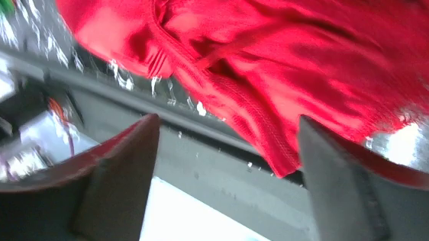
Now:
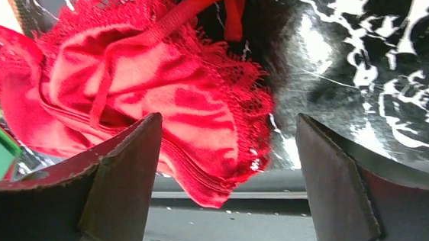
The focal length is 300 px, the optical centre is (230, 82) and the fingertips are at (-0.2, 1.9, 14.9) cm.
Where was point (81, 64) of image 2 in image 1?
[242, 16]
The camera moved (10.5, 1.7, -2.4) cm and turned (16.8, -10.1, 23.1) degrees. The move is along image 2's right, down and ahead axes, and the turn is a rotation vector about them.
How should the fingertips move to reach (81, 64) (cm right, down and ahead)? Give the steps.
Match in image 1: (242, 16)
Lens distortion: small
With the camera's turn undone = (242, 16) rotated by (-16.8, 10.1, -23.1) degrees = (285, 93)
Disparity in x = 285 - 81 = 204 px
Pixels from centre = 285 - 230 = 55 px
Depth = (focal length × move right - pixels from centre × move ahead) / disparity = (300 × 10.5 - 55 × (-2.4)) / 204 = (3150 - (-132)) / 204 = 3282 / 204 = 16.1 cm
Right of the camera = (x - centre x) × depth / focal length = (81 - 230) × 16.1 / 300 = -8.0 cm
Down from the camera = (y - centre y) × depth / focal length = (64 - 82) × 16.1 / 300 = -1.0 cm
Offset = (right, down, depth) - fingertips = (-8.0, -1.0, 16.1) - (-0.2, 1.9, 14.9) = (-7.8, -2.9, 1.2) cm
If I closed now, would that point be between the fingertips? no
